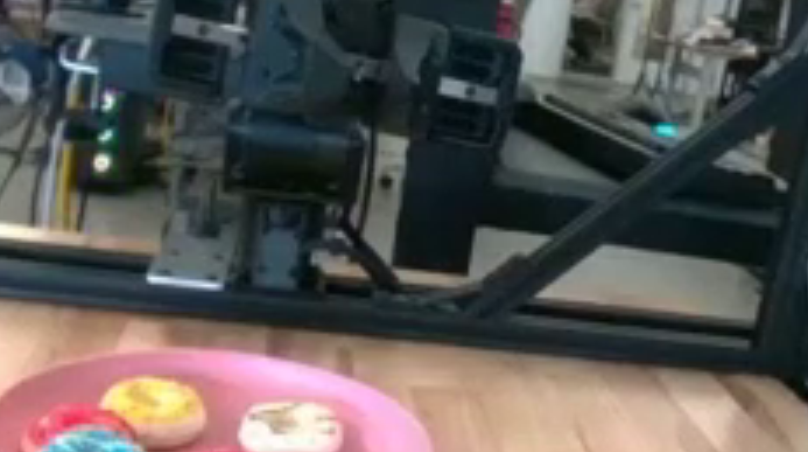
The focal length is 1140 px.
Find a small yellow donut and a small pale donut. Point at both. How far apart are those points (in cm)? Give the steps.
Small yellow donut: at (162, 408), depth: about 54.7 cm
Small pale donut: at (295, 436), depth: about 53.9 cm
Gap in the image plane: about 6.7 cm
Depth gap = 54.7 - 53.9 = 0.8 cm
Distance = sqrt(gap in the image plane^2 + depth gap^2) = sqrt(6.7^2 + 0.8^2) = 6.7 cm
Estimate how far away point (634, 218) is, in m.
0.78
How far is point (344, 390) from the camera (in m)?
0.58
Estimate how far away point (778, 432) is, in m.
0.71
